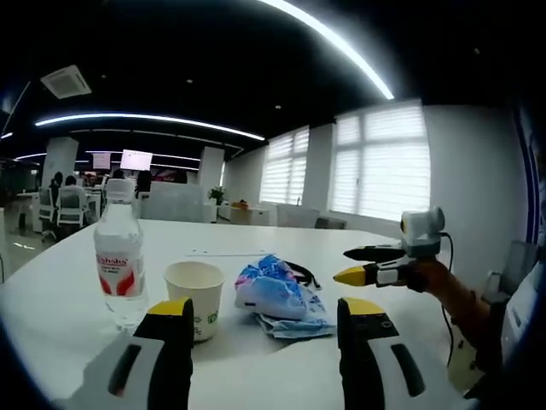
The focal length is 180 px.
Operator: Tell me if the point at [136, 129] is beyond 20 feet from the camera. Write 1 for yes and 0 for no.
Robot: 0
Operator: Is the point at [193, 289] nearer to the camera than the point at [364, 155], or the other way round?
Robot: The point at [193, 289].
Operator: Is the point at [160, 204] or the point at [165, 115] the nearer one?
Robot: Closer: the point at [160, 204]
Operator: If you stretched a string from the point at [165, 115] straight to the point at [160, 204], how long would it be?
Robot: Around 12.4 feet, point to point.
